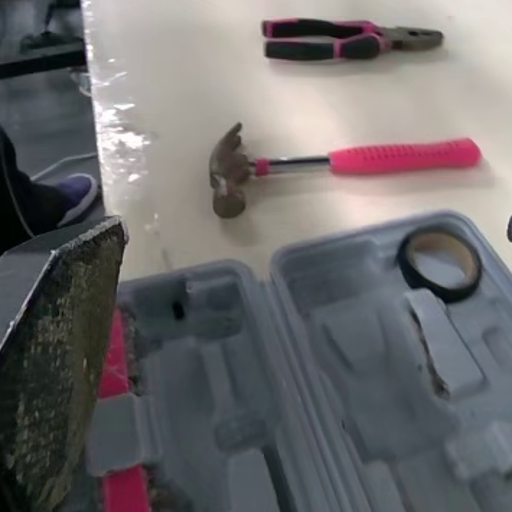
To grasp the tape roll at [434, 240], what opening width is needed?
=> approximately 1.7 inches
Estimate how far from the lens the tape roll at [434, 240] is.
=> approximately 12.1 inches
